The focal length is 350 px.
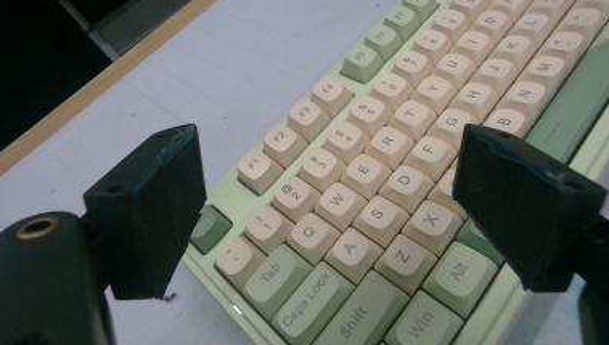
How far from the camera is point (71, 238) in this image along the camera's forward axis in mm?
66

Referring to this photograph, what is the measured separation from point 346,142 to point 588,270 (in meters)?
0.11

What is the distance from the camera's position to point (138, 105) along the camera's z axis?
1.052 feet

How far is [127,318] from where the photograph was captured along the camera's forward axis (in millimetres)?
193

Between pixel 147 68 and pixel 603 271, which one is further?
pixel 147 68

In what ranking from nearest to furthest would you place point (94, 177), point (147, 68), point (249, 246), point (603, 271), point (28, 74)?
point (603, 271), point (249, 246), point (94, 177), point (147, 68), point (28, 74)

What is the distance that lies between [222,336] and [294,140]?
101mm

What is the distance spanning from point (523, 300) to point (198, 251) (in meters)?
0.14

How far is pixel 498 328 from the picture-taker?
0.12 meters

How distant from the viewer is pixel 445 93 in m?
0.17

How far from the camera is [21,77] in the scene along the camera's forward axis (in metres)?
1.38

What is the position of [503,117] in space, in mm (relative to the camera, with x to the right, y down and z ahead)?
(87, -24, 150)

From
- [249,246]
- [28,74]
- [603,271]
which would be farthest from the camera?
[28,74]

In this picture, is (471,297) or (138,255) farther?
(471,297)

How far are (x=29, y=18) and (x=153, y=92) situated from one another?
1.37 m

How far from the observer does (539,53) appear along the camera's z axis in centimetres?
16.7

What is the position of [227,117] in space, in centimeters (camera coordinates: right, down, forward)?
(-5.8, -4.1, 26.6)

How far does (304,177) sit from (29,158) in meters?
0.31

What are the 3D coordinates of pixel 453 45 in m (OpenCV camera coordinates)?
(0.081, -0.069, 0.185)

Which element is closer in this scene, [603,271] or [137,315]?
[603,271]

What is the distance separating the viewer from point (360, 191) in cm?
15.6

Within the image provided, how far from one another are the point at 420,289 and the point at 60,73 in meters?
1.73

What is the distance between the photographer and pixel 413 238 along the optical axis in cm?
13.7
